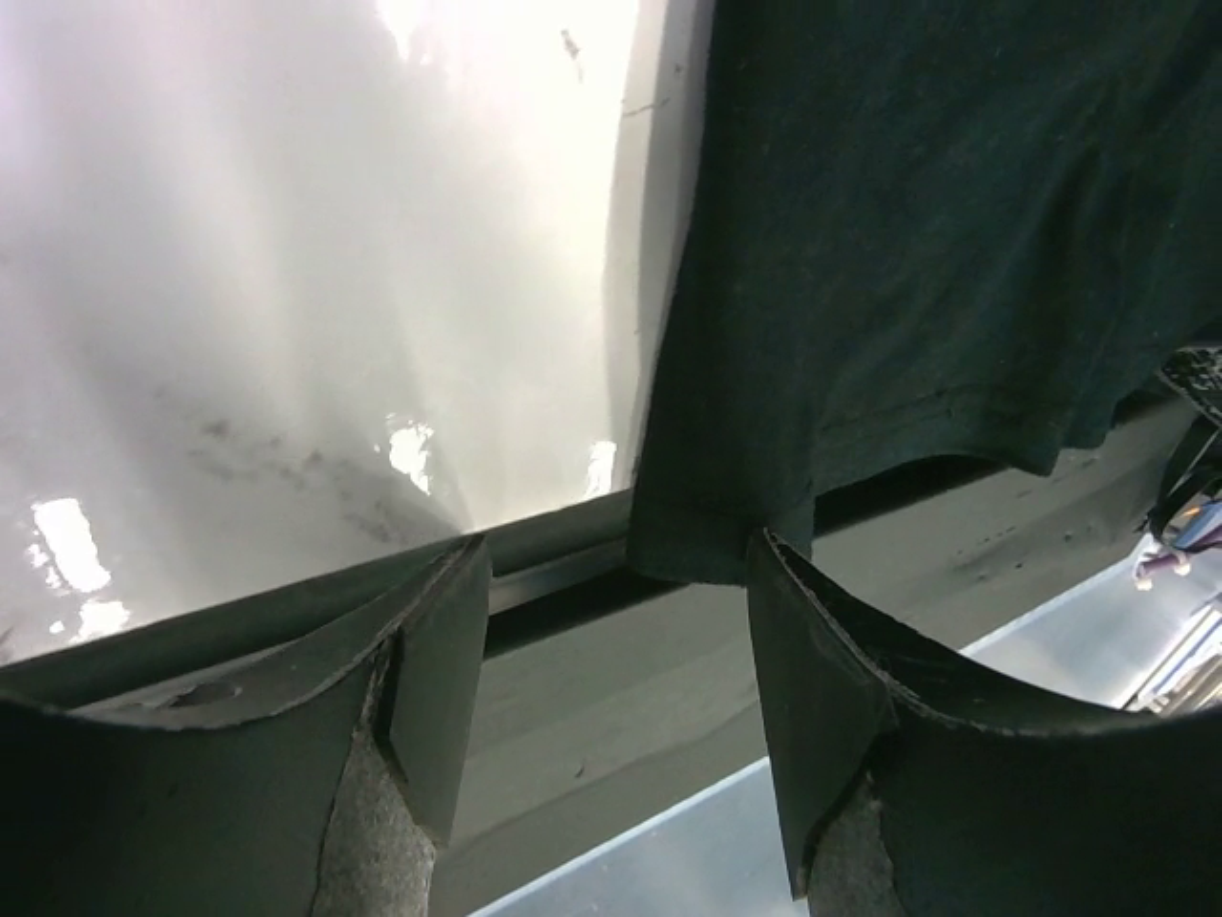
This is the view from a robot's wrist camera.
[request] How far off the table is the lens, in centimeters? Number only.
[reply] 9.5
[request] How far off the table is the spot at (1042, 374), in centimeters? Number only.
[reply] 1.6
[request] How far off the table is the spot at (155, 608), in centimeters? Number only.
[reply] 0.0
